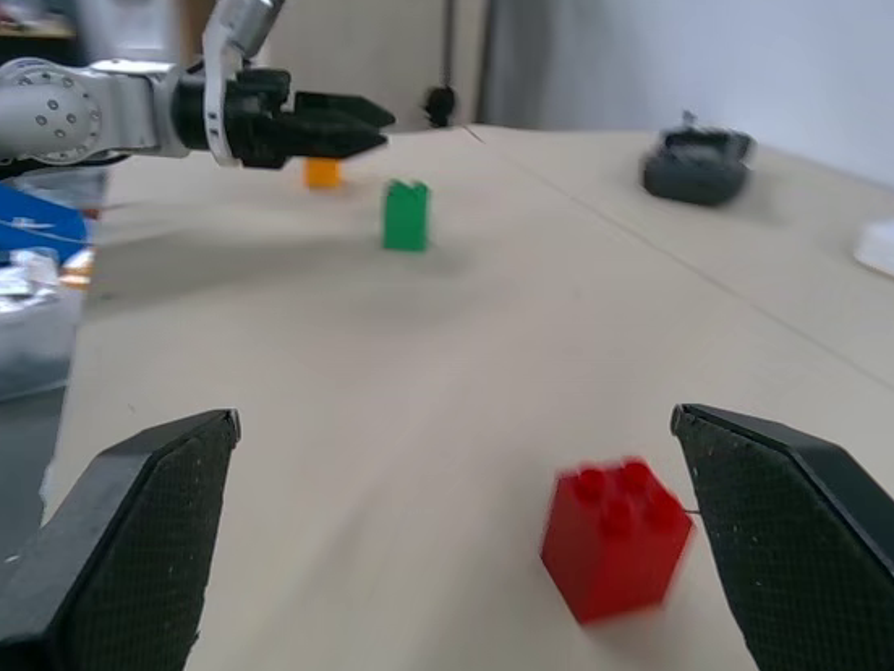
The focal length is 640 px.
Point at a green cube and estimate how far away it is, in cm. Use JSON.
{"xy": [408, 198], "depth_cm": 43.3}
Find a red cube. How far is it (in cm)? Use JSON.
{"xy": [617, 527], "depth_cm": 18.6}
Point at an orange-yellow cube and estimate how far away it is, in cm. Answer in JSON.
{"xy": [329, 174], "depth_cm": 54.7}
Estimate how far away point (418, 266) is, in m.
0.432
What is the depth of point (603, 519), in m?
0.187
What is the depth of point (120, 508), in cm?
6.6
